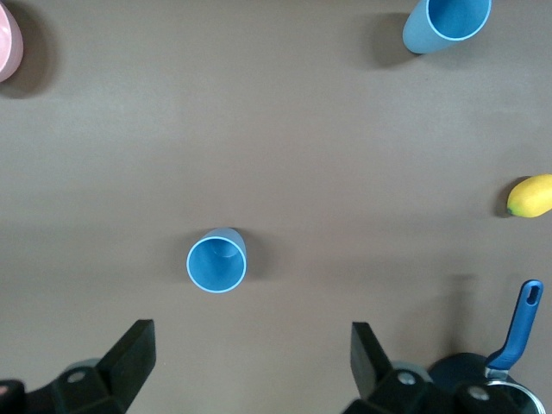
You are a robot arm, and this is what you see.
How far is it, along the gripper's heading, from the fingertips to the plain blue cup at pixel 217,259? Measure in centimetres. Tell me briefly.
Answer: That'd be 36.2cm.
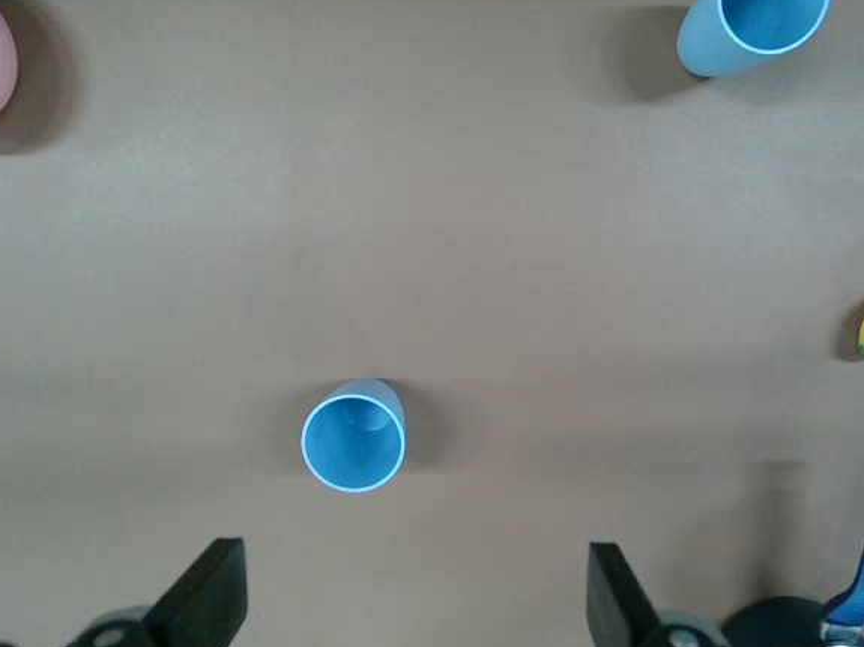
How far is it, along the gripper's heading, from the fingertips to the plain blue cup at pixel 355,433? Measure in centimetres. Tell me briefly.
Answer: That'd be 36.3cm.
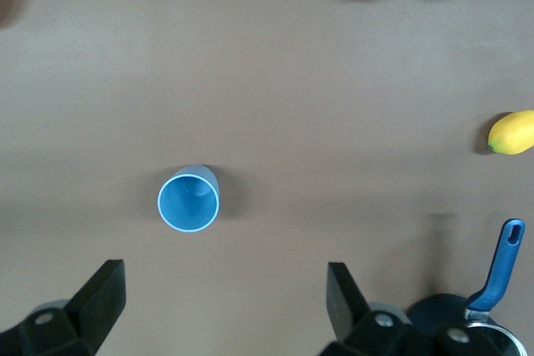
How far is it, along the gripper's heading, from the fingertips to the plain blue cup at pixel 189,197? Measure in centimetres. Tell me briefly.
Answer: That'd be 36.1cm.
